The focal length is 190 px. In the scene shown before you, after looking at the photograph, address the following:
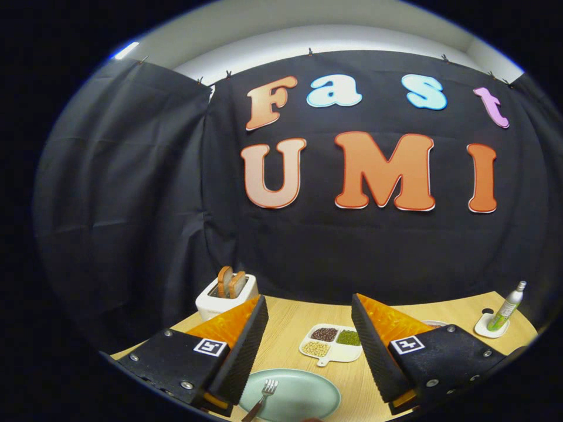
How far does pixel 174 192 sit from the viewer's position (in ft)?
2.593

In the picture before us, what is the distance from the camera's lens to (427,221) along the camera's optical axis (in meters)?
0.523

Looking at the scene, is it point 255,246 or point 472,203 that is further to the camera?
point 255,246

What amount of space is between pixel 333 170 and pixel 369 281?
503 millimetres

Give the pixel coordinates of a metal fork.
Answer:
(264, 394)

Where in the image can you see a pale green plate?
(305, 391)

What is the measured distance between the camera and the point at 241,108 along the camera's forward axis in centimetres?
82.9

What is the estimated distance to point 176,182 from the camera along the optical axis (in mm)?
799

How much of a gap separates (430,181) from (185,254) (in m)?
1.052

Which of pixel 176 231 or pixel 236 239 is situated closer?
pixel 176 231

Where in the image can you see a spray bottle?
(506, 309)

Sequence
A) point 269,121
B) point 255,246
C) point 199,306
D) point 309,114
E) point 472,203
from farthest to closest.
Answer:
1. point 255,246
2. point 269,121
3. point 309,114
4. point 472,203
5. point 199,306

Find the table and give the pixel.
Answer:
(293, 319)

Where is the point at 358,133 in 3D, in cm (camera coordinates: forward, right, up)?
(60.0, 26.6, 32.7)

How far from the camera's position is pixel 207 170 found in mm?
897

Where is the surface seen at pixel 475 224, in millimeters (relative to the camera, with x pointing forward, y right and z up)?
(425, 692, -48)

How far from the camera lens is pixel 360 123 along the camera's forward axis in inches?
23.36

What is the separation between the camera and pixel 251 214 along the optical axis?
0.849 meters

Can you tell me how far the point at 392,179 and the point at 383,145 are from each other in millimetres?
144

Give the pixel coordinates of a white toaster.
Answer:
[224, 295]

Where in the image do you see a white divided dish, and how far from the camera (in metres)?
(332, 343), 0.370 metres

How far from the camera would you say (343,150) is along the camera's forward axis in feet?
2.086

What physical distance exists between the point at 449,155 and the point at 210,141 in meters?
1.069
